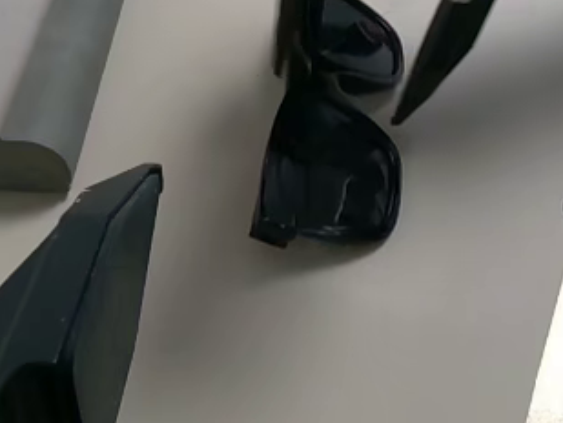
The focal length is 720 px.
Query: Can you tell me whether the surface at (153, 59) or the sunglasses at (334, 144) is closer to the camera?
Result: sunglasses at (334, 144)
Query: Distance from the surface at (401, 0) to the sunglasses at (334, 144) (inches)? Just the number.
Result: 4.8
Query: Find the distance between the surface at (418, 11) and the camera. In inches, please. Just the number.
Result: 13.7
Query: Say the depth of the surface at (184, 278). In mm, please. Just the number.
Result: 248
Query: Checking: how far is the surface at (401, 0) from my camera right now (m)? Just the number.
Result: 0.352
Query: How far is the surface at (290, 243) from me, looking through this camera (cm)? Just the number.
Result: 25.9
